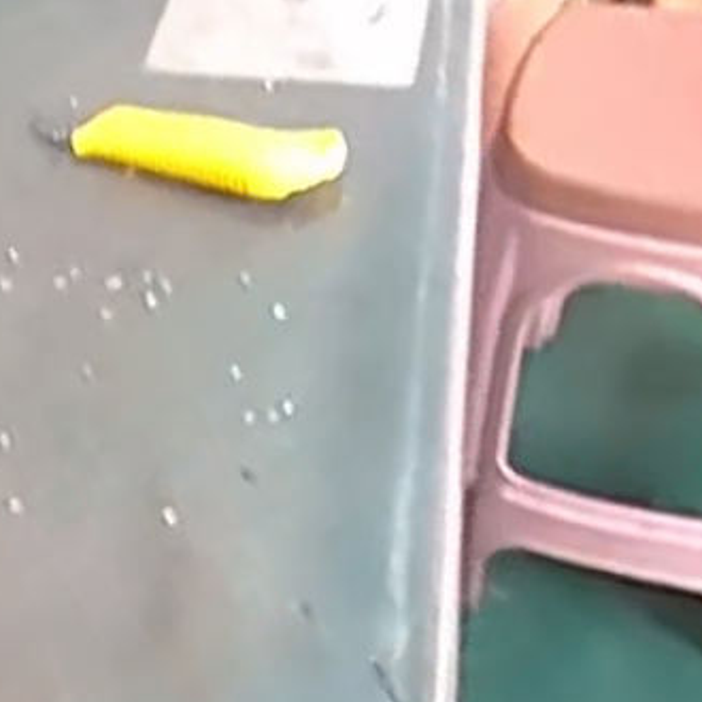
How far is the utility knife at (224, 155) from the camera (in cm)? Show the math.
Edges: (66, 139), (343, 171)
Actual size across the view ~ 13.6 cm
Size in the image = sqrt((343 - 66)**2 + (171 - 139)**2) = 279 px
Focal length ~ 1680 px
Distance = focal length * actual size / size in the image = 1680 * 13.6 / 279 = 81.9 cm
